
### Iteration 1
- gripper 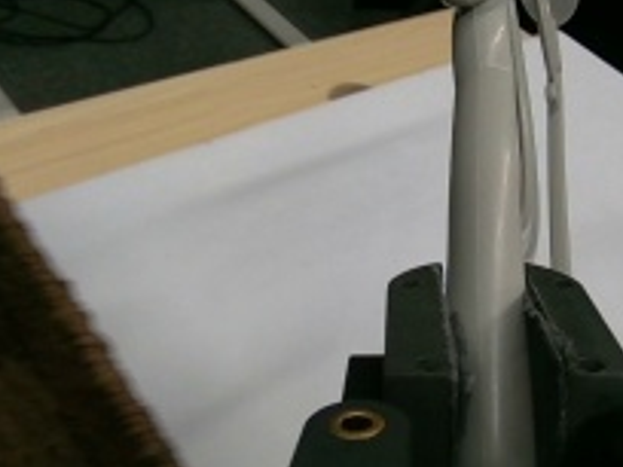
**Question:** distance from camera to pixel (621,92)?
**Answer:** 58.7 centimetres


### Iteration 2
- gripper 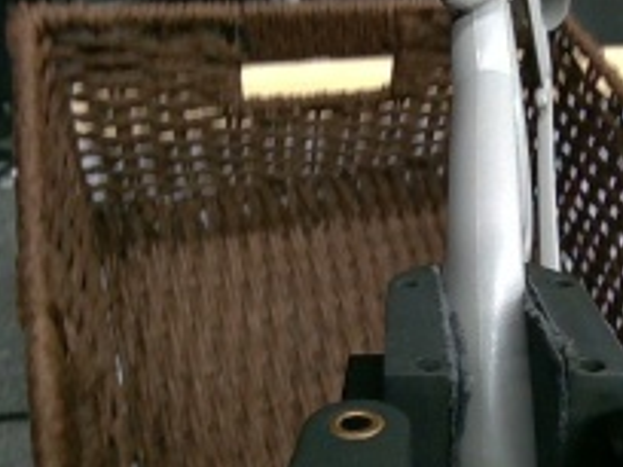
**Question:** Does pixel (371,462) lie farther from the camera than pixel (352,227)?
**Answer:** No

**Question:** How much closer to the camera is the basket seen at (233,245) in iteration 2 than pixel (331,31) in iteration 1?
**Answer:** 157.0 centimetres

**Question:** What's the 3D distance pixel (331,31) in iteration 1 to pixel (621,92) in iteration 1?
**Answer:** 144.2 centimetres

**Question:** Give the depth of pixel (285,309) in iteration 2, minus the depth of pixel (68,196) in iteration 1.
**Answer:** -7.2 centimetres

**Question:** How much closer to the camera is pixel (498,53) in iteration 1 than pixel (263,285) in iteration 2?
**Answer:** 23.5 centimetres

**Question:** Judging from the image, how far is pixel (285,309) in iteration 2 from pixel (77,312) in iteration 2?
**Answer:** 11.5 centimetres

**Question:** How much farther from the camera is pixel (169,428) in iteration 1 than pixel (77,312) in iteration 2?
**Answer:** 6.4 centimetres

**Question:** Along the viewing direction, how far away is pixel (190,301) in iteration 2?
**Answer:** 34.6 centimetres

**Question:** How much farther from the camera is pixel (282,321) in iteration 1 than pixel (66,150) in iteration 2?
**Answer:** 6.3 centimetres

